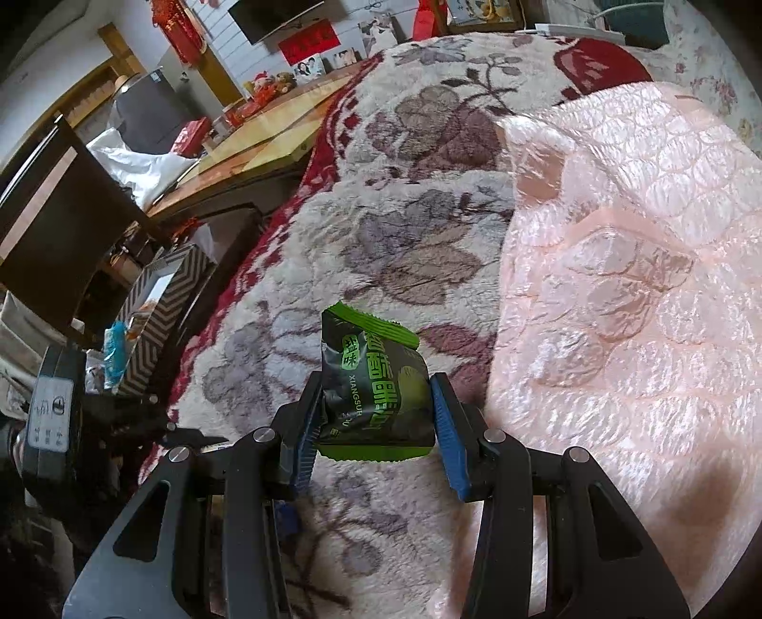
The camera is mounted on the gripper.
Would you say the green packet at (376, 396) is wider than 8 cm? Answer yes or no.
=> No.
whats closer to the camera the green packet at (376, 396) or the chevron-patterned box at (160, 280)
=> The green packet.
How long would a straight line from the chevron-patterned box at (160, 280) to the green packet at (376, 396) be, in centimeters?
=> About 55.1 cm.
